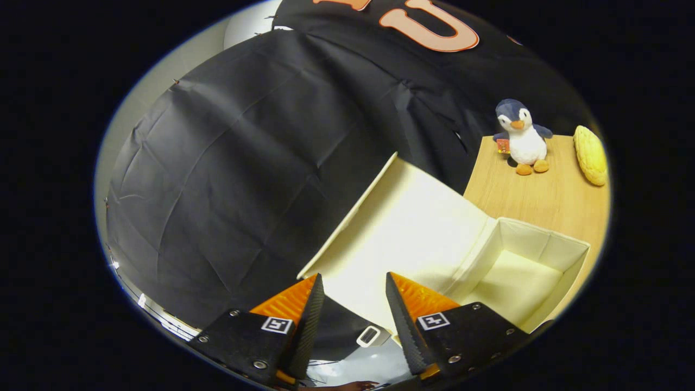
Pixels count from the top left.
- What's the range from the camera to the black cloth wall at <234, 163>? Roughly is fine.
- about 501 mm
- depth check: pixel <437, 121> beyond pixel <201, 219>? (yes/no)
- yes
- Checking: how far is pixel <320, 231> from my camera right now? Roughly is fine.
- about 639 mm
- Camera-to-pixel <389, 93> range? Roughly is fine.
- about 646 mm
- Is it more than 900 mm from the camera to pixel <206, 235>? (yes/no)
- no
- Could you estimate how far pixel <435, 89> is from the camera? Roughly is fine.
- about 569 mm
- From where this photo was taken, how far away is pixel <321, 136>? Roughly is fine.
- about 628 mm
